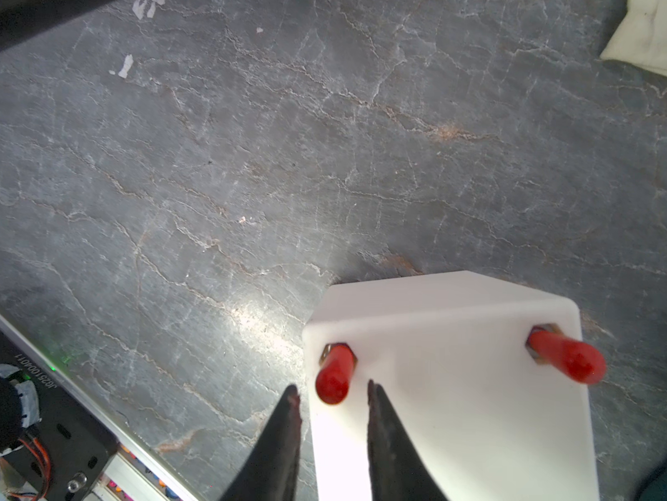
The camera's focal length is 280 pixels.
### Is the spot at 388,426 more in the foreground than the spot at 275,155?
yes

### distance from the spot at 75,432 to the spot at 258,142? In inches, please.
They're about 10.8 inches apart.

### Find out if the spot at 153,157 is farther than 4 inches from the camera
yes

### Range to the spot at 569,147? In inches, please.
It's roughly 8.2 inches from the lens.

### how far away is the spot at 75,432 from the camera in this shot
In inches, please.
9.3 inches from the camera.

### What distance is there between the spot at 275,155 and the spot at 56,241? In inches, please.
Somewhere around 8.1 inches.

### How far away from the viewer does the spot at 56,241 sit? In inches, please.
Close to 9.6 inches.

